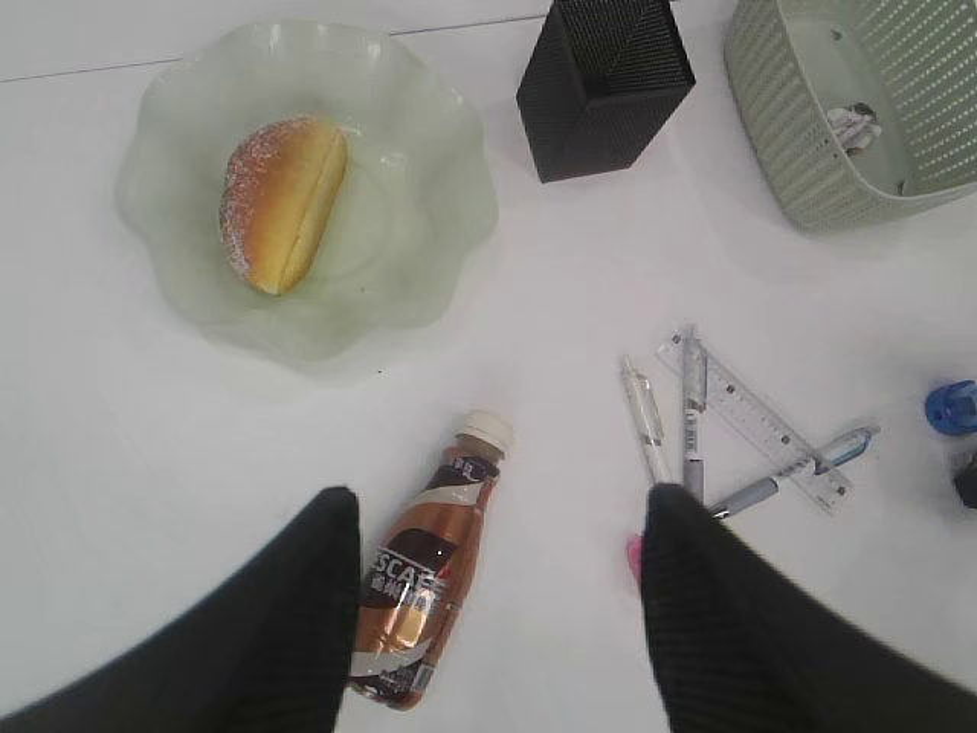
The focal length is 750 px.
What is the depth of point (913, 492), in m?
0.53
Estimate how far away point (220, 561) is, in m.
0.44
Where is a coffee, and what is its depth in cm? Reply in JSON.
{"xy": [426, 564], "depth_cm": 40.6}
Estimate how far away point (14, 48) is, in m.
0.48
